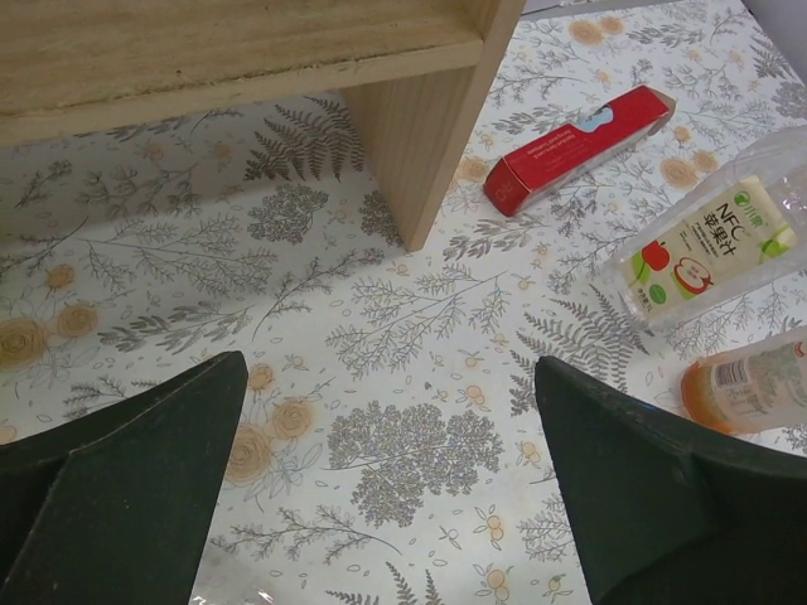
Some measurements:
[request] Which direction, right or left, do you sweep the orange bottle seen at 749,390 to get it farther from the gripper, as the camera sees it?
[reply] right
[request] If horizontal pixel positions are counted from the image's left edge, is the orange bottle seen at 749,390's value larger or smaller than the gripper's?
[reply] larger
